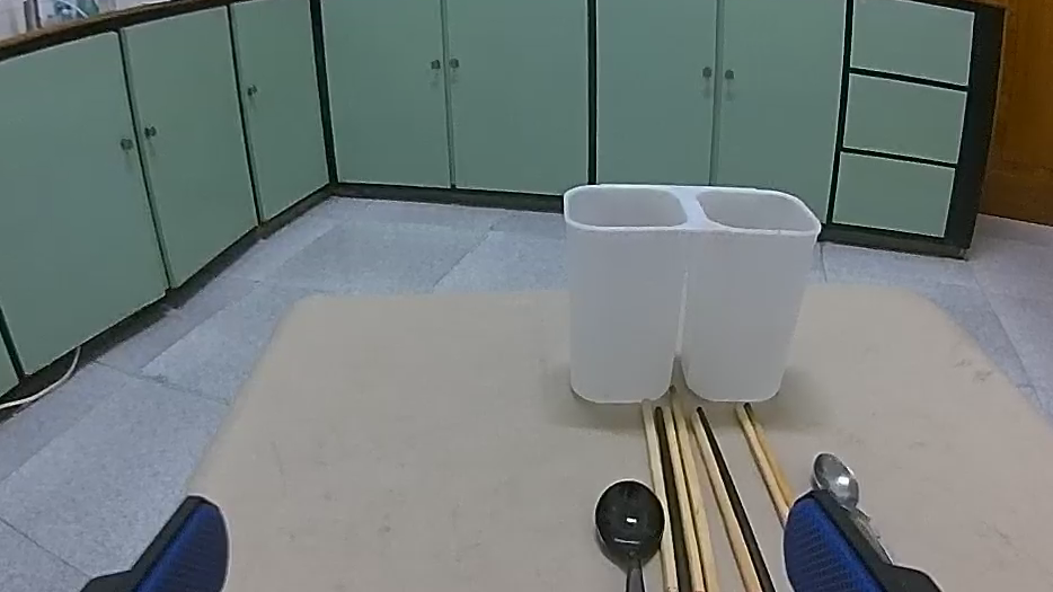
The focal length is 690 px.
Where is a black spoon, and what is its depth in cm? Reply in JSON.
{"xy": [627, 517], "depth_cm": 32.8}
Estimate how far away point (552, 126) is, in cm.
206.5
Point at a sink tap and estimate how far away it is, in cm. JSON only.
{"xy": [32, 18], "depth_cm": 149.3}
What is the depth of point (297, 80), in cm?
212.1
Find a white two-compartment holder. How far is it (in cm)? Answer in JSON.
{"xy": [671, 267], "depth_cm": 38.6}
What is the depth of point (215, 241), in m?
1.839
